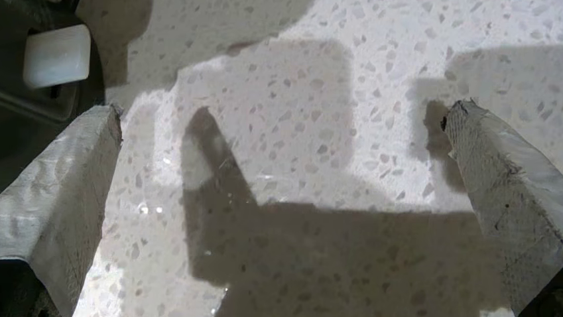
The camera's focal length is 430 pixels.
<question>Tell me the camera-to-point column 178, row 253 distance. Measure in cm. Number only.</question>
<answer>16.2</answer>
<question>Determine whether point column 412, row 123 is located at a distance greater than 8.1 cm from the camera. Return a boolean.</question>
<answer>true</answer>
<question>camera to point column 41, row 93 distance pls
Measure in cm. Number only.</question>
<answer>13.8</answer>
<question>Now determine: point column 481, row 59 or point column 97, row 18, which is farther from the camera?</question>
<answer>point column 97, row 18</answer>
